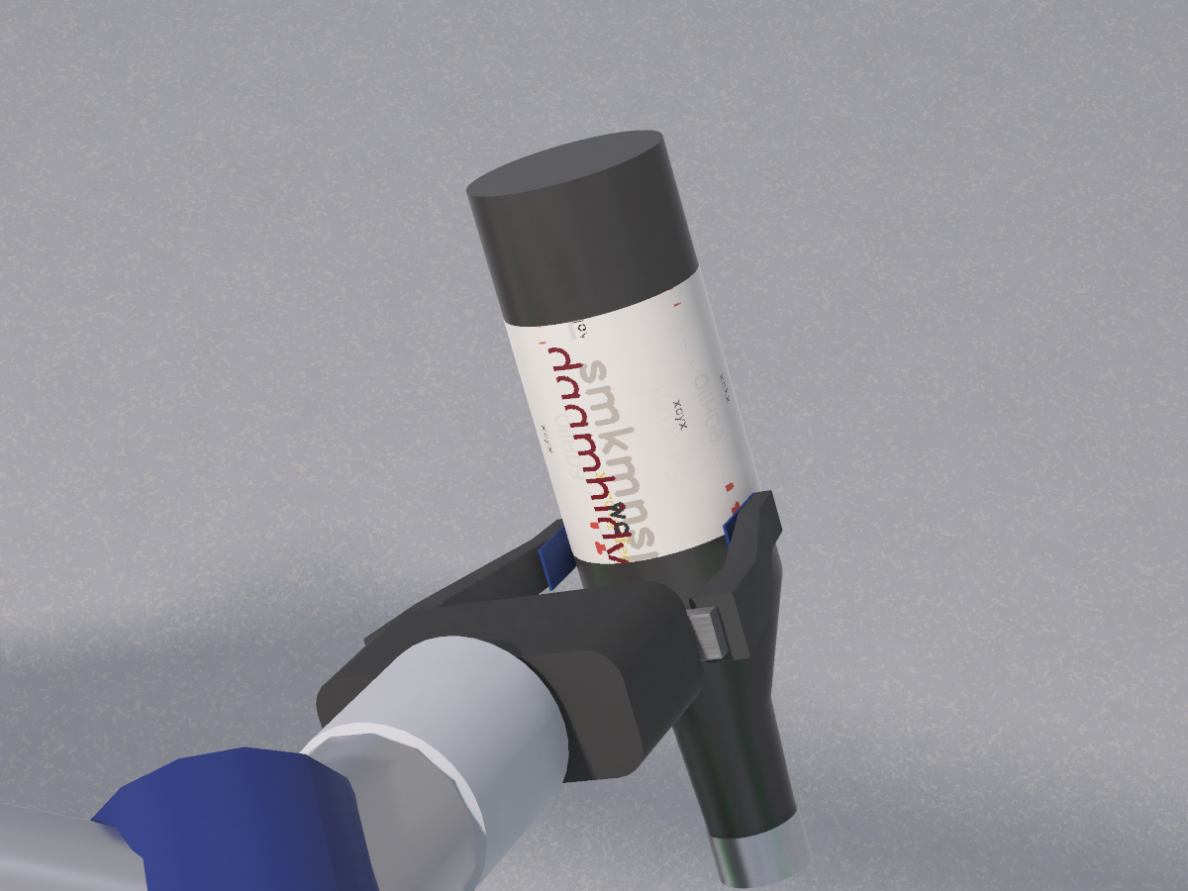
- Along the camera's optical axis, how much farther is the spot at (798, 762) than the bottle at (643, 440)?
- 4.7 feet
- Given the spot at (501, 157) and the spot at (568, 216), return the one farther from the camera.
- the spot at (501, 157)
- Between the spot at (1102, 93) and the spot at (715, 639), which is further from where the shot was taken?
- the spot at (1102, 93)
